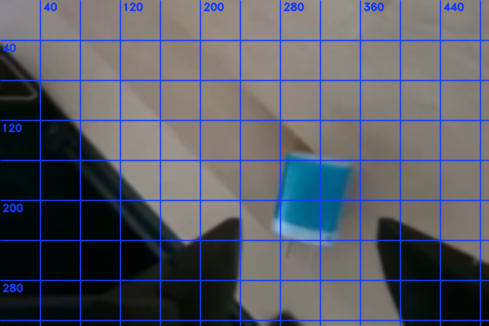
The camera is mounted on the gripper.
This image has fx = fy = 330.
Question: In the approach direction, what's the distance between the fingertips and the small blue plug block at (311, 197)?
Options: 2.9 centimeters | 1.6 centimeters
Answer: 2.9 centimeters

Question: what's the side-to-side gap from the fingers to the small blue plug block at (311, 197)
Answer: 0.3 centimeters right

